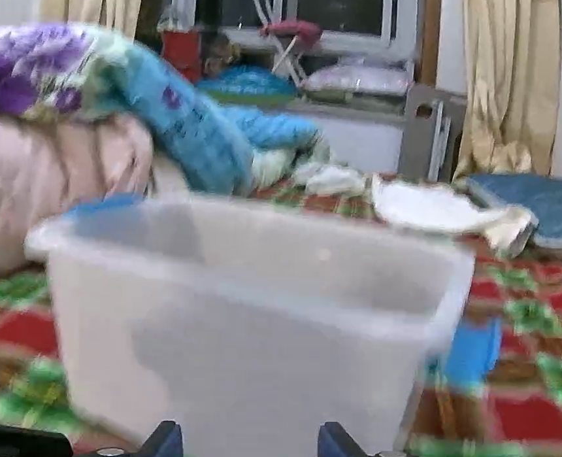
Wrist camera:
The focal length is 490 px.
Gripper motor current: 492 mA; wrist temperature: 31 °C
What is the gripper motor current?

The gripper motor current is 492 mA.

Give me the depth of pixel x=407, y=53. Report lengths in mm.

2441 mm.

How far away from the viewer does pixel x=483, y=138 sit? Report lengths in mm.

1786 mm.

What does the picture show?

A translucent white plastic tub sits on a red and green checked cloth, with folded floral bedding, curtains and a window behind it.

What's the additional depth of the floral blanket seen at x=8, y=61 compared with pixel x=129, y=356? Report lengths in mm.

268 mm.

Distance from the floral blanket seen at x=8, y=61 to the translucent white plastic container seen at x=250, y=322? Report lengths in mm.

536 mm.

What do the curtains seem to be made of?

Beige fabric

